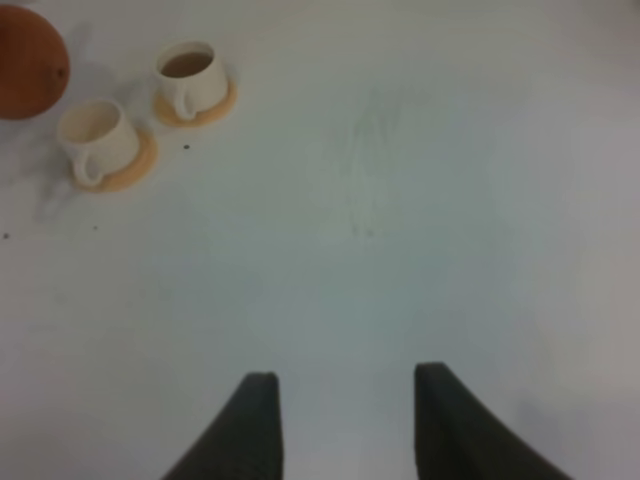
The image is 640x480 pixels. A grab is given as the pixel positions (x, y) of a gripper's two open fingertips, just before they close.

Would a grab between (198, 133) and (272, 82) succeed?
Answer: No

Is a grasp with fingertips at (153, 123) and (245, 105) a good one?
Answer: No

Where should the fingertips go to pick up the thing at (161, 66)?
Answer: [[150, 98], [237, 73]]

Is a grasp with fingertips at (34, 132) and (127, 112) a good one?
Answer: No

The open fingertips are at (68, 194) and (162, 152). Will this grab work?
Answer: No

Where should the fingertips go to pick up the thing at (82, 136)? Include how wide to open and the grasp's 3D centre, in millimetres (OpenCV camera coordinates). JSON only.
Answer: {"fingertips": [[58, 167], [148, 129]], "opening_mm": 81, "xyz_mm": [-185, -84, 527]}

